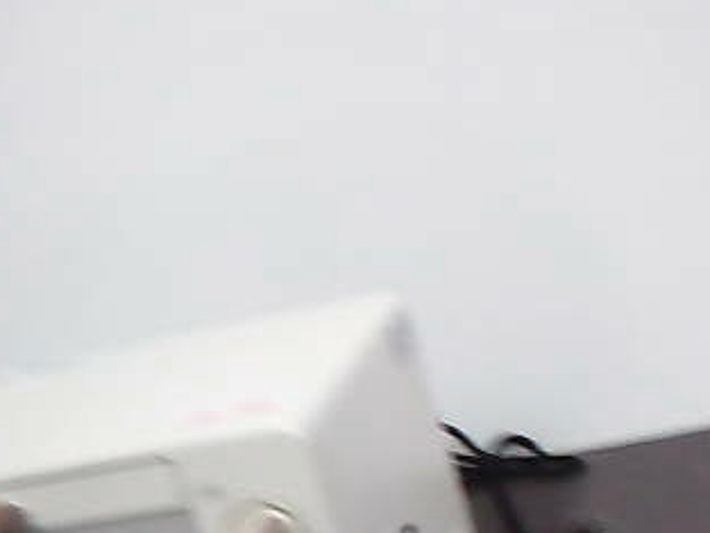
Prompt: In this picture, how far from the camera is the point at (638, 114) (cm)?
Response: 76.1 cm

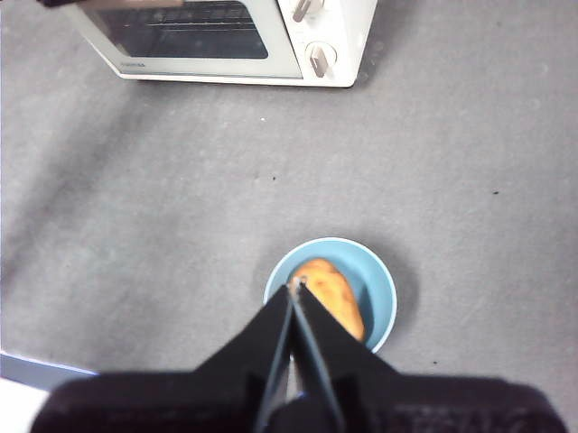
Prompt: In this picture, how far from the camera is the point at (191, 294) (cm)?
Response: 46.6 cm

